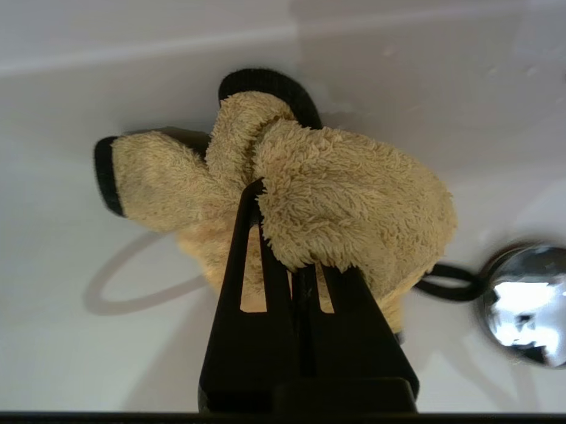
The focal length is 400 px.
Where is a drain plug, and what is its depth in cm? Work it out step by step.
Position in the image: (551, 305)
Edges: (494, 343), (563, 245)
Size in pixels = sqrt((563 - 494)^2 + (343 - 245)^2) = 120 px
True size: about 6.1 cm
Distance = focal length * true size / size in pixels = 400 * 6.1 / 120 = 20.3 cm
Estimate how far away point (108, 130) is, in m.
0.190
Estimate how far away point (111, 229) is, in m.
0.230
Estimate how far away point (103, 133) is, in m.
0.193
